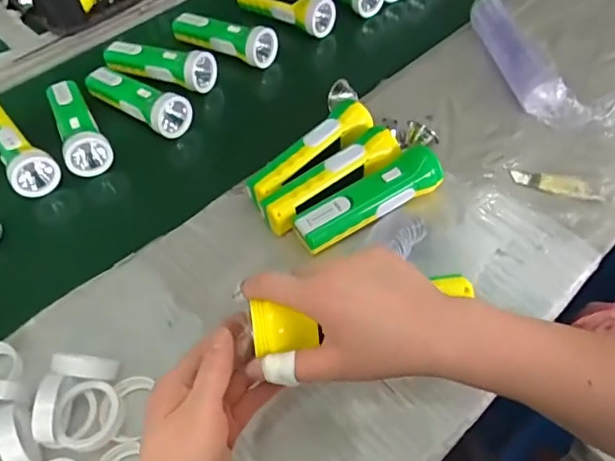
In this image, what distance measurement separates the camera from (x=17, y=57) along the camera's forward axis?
78.3cm

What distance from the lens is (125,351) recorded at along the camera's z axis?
46.4cm

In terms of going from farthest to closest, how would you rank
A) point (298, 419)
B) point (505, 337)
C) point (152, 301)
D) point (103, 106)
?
point (103, 106) → point (152, 301) → point (298, 419) → point (505, 337)

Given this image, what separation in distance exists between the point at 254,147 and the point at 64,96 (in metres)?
0.268

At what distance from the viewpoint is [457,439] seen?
404mm

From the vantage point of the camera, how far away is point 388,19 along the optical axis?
2.749 feet

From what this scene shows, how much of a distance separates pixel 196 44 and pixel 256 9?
117 millimetres

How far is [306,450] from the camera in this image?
40.4 cm

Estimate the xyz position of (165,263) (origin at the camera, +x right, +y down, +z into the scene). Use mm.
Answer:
(-146, 34, 524)

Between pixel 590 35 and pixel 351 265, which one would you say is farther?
pixel 590 35

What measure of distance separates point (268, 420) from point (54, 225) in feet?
1.285

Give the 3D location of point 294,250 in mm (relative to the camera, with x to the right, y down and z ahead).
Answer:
(-13, 21, 526)

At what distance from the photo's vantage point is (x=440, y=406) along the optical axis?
0.418 metres

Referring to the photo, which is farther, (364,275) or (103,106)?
(103,106)

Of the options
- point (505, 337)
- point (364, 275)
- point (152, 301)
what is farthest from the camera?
point (152, 301)

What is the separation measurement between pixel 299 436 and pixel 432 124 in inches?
15.84

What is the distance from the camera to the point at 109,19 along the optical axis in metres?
0.824

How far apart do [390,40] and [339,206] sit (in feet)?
1.547

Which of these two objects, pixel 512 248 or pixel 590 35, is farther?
pixel 590 35

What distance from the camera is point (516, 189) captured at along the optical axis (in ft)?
1.824

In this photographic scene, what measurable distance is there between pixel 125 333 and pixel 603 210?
0.493m

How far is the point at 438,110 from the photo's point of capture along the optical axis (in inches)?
25.16

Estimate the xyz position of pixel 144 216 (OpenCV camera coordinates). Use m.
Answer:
(-0.216, -0.018, 0.677)
